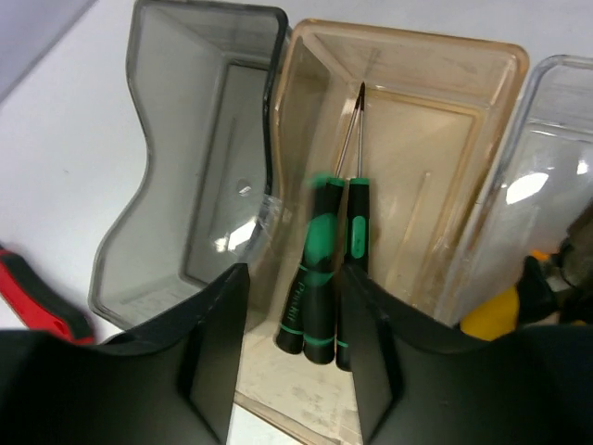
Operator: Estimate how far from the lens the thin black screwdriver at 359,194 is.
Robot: About 18.1 cm
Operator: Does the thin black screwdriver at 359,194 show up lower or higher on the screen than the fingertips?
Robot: Higher
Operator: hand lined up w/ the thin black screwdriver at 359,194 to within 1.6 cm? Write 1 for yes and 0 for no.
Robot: 0
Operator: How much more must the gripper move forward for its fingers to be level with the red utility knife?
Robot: About 5.0 cm
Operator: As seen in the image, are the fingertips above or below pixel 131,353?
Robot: Above
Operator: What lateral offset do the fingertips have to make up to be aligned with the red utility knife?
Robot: Left by 19.9 cm
